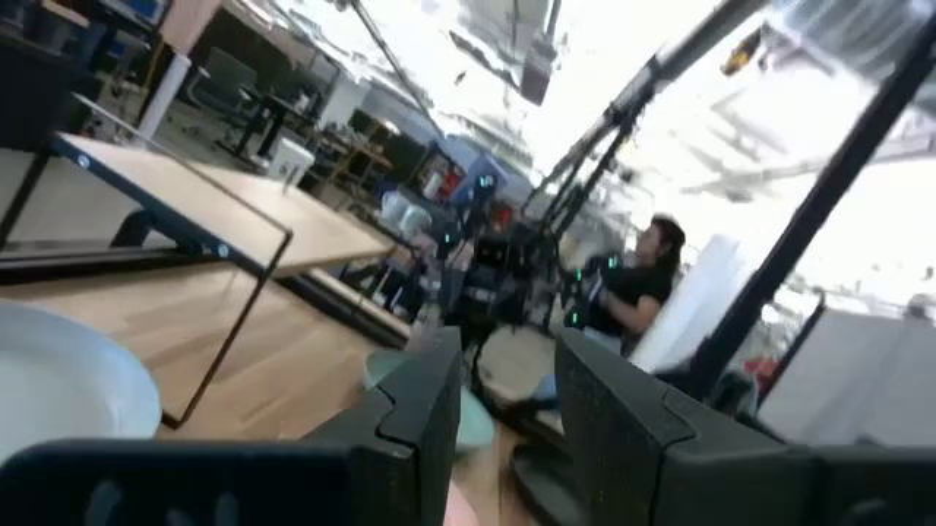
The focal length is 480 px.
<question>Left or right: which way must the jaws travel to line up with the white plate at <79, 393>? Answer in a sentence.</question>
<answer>The white plate at <79, 393> lies to the gripper's left.</answer>
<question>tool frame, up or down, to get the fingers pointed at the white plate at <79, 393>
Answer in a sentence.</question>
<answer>In the end effector's frame, the vertical direction toward the white plate at <79, 393> is down.</answer>
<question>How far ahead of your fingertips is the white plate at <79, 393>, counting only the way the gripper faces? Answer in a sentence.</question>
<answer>The axial distance from the jaws to the white plate at <79, 393> is 19.4 cm.</answer>
